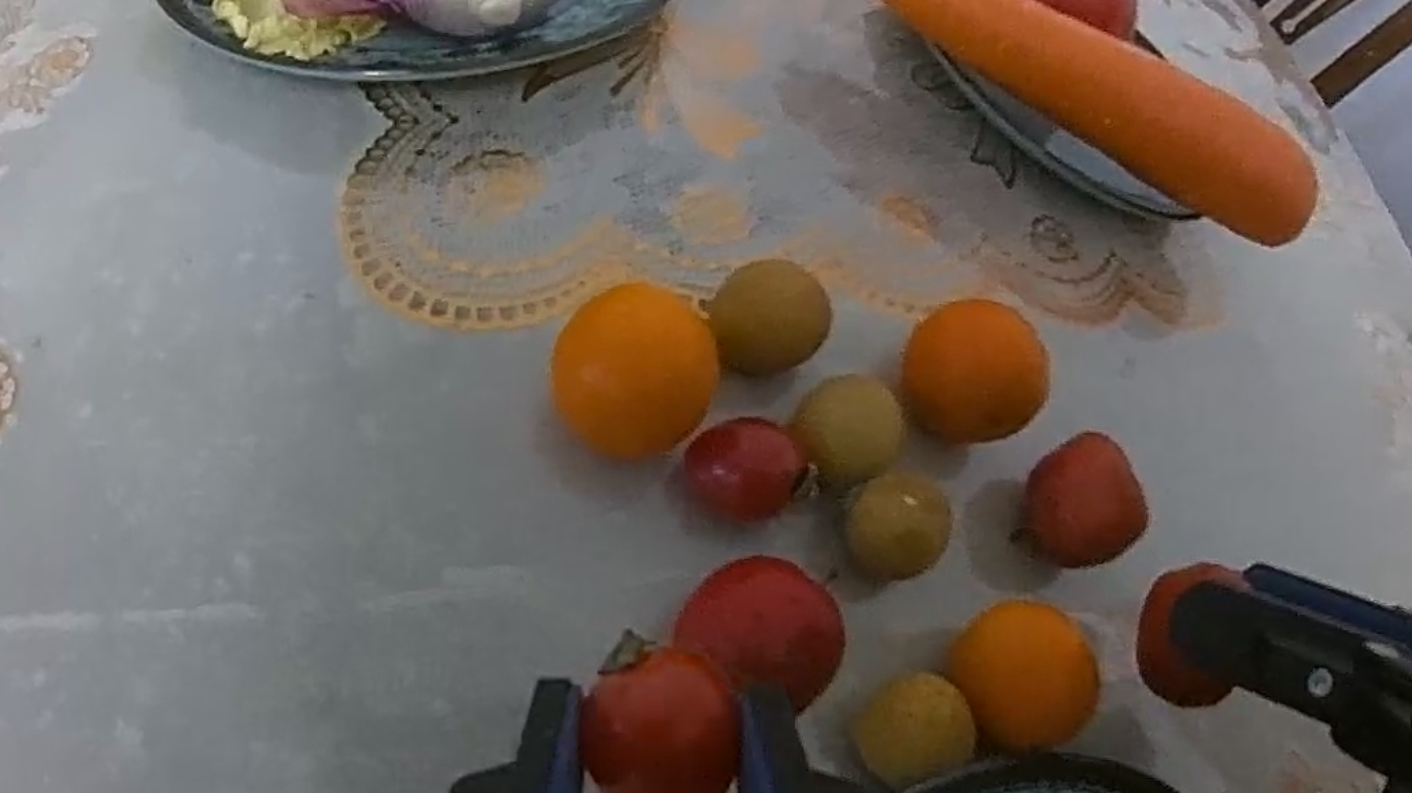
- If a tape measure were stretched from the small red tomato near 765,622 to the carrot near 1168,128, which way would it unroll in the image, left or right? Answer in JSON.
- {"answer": "right"}
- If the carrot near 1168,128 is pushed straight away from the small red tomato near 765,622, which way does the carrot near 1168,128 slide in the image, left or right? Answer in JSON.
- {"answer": "right"}
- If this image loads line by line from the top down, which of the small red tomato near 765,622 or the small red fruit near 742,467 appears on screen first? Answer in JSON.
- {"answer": "the small red fruit"}
